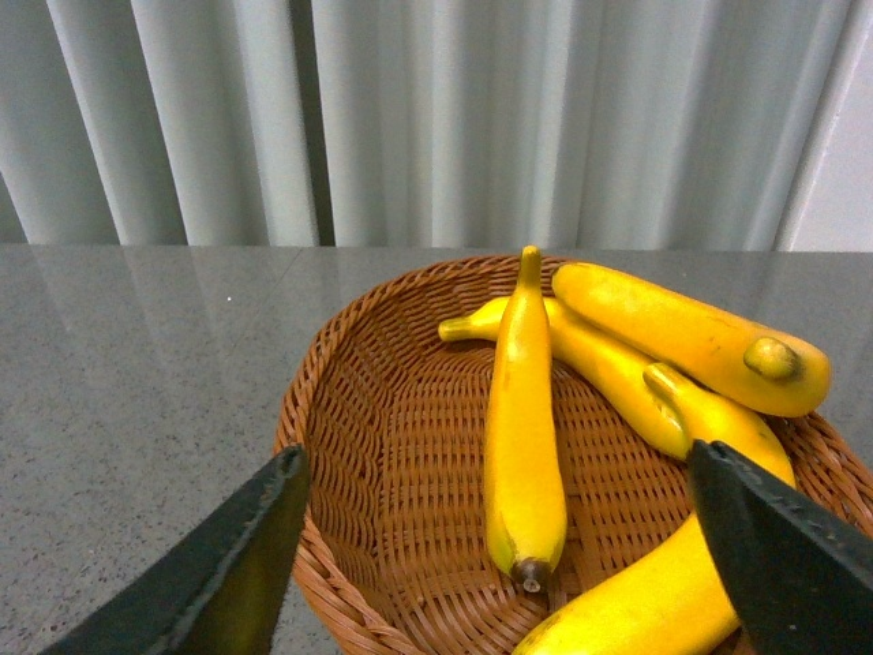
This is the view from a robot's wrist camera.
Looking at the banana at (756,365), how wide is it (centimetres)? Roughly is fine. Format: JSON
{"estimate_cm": 4}
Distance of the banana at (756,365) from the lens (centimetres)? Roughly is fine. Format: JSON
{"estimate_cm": 20}
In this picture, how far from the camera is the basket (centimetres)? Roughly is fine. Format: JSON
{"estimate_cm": 35}
